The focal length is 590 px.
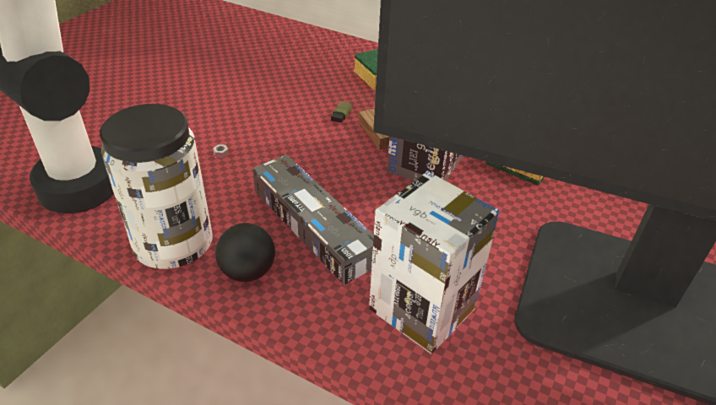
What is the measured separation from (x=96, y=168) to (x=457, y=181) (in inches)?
16.10

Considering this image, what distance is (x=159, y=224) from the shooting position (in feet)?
1.768

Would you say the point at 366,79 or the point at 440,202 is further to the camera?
the point at 366,79

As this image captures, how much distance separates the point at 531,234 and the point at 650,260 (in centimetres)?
13.1

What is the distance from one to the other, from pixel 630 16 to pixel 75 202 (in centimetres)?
55.3

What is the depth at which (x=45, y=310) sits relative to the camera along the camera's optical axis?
1176 millimetres

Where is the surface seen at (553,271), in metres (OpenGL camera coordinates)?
(0.194, -0.068, -0.584)

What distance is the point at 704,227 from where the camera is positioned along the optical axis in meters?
0.492

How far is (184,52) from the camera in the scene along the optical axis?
3.037 ft

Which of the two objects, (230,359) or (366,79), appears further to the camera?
(230,359)

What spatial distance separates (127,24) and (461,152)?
2.358 ft

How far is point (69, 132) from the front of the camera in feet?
1.970

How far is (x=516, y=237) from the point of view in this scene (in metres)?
0.633

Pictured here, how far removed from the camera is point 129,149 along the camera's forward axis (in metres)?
0.488

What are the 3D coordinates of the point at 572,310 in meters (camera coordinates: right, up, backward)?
(0.199, -0.101, -0.547)

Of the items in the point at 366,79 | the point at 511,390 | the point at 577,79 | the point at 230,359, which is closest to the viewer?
the point at 577,79

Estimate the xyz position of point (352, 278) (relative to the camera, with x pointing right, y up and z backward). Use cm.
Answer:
(-0.5, -7.4, -57.7)

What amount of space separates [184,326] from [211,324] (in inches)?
30.38

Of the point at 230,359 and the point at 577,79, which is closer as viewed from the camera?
the point at 577,79

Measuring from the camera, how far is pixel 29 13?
1.706 feet

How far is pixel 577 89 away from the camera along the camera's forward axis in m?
0.452

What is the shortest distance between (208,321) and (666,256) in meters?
0.422

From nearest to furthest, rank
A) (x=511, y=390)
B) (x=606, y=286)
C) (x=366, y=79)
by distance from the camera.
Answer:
(x=511, y=390), (x=606, y=286), (x=366, y=79)
